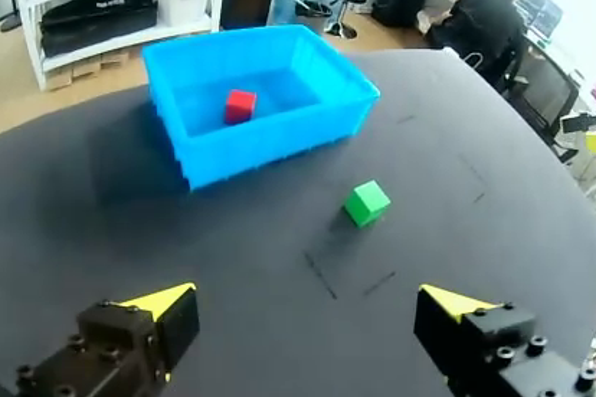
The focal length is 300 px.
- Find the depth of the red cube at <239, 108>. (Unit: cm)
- It's 31.4 cm away.
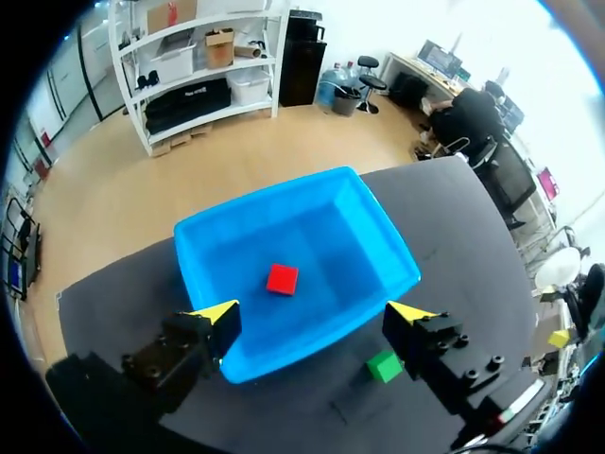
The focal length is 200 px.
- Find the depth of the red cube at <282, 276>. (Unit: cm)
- It's 20.9 cm away.
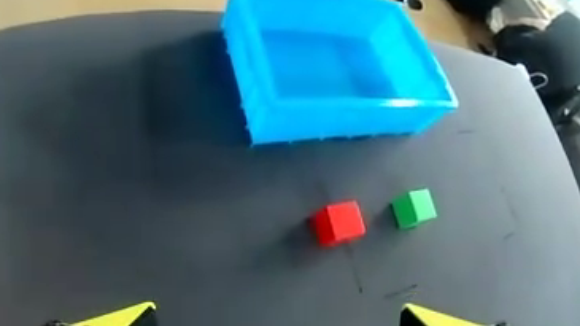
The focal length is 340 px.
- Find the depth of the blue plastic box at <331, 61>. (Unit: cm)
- It's 37.5 cm away.
